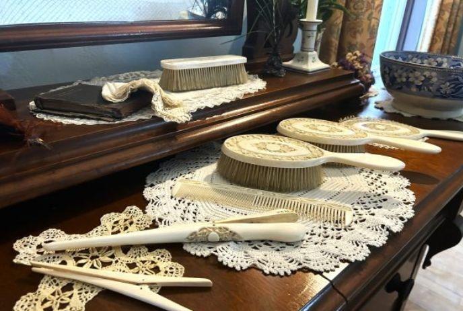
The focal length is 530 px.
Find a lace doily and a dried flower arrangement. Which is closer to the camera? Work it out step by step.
Lace doily: at (319, 240), depth ≈ 52.1 cm
Dried flower arrangement: at (357, 67), depth ≈ 99.3 cm
Depths: 52.1 < 99.3
Closer: lace doily
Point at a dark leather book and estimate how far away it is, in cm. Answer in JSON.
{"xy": [90, 103], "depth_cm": 61.1}
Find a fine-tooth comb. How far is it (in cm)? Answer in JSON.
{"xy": [264, 201], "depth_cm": 57.6}
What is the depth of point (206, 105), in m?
0.685
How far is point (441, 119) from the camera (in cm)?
92.3
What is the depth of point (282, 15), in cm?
90.7
